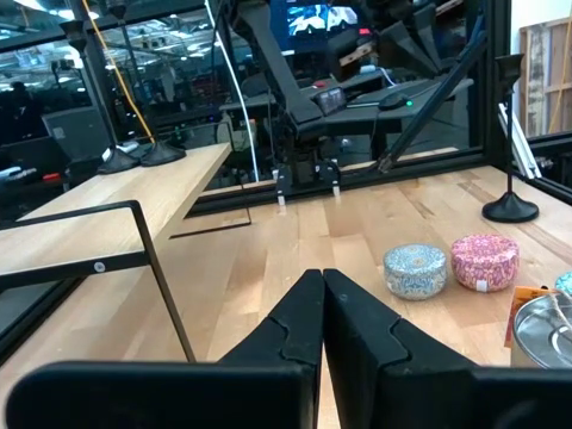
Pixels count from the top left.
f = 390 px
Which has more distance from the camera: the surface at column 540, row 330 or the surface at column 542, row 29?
The surface at column 542, row 29

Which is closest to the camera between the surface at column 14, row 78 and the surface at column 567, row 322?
The surface at column 567, row 322

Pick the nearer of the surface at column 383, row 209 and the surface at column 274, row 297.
The surface at column 274, row 297

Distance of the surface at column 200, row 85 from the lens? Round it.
281 cm

